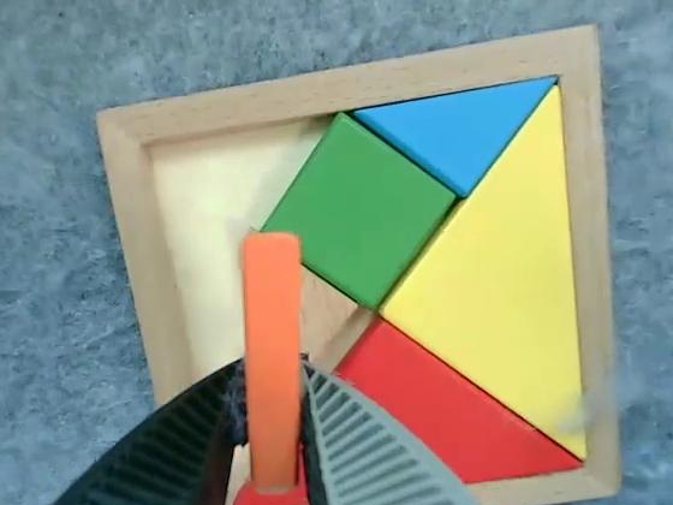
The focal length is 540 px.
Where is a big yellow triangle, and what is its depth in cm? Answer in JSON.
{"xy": [505, 290], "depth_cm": 13.7}
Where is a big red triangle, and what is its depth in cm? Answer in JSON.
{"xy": [445, 403], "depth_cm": 14.2}
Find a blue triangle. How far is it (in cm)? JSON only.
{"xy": [463, 126], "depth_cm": 13.0}
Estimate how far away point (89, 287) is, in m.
0.150
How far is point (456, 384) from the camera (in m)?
0.141
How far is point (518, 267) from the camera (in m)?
0.136
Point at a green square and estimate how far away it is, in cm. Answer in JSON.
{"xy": [361, 205], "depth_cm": 13.4}
